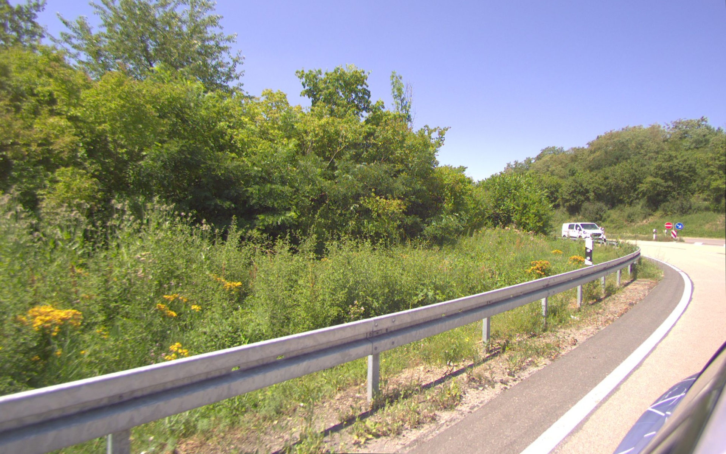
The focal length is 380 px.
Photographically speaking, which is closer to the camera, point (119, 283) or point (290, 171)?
point (119, 283)

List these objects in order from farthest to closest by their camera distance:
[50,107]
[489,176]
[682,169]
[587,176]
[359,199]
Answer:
[587,176] → [682,169] → [489,176] → [359,199] → [50,107]

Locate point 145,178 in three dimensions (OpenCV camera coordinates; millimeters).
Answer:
(-5555, -1113, 9790)

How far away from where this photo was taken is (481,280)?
8.18 m

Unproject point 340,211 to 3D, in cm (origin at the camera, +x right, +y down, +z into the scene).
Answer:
(-69, -42, 1431)

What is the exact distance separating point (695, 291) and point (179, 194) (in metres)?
13.4

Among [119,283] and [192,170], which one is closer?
[119,283]

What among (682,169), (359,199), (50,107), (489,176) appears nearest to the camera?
(50,107)

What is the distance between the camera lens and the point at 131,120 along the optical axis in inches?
317

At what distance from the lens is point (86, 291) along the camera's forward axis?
4.22 meters

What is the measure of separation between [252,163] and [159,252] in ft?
15.9

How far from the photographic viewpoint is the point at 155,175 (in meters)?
9.25

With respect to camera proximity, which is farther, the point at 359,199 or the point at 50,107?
the point at 359,199

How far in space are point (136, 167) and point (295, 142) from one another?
5406 millimetres

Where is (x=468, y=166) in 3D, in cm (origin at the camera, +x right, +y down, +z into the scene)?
(741, -360, 2512)

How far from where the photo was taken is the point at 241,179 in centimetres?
1099

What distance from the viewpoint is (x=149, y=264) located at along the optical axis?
4.63 m

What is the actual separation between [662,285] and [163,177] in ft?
42.5

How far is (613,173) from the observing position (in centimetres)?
7043

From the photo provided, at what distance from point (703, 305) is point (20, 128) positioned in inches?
583

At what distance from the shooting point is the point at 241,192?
33.7 feet

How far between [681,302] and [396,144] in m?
10.1

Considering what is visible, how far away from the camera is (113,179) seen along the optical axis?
1153cm
